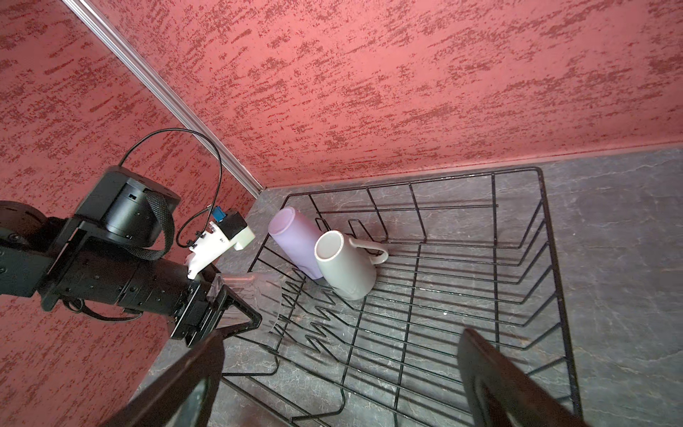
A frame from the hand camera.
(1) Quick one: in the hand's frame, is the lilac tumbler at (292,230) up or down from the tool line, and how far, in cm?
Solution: down: 12.6
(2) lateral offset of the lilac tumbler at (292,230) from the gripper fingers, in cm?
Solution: left: 8.0
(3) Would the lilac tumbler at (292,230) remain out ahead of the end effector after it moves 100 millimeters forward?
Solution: Yes
